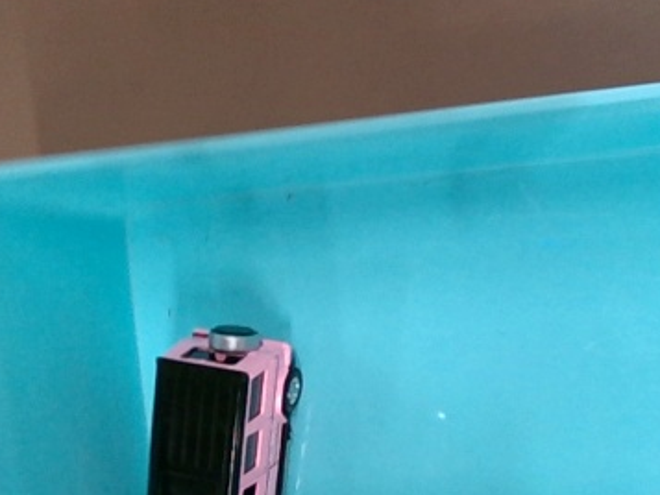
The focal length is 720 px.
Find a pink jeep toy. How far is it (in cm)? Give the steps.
Position in the image: (226, 385)
Opposite edges: (151, 453), (283, 468)
Apparent size = √((283 − 151)² + (468 − 453)²) = 133 px
Real size ≈ 5.5 cm
Distance from the camera = focal length × real size ÷ apparent size = 720 × 5.5 ÷ 133 = 29.8 cm
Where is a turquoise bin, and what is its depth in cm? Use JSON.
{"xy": [625, 307], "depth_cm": 29.4}
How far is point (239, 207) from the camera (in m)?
0.318
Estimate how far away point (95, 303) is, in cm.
30.9
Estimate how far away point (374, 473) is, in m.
0.317
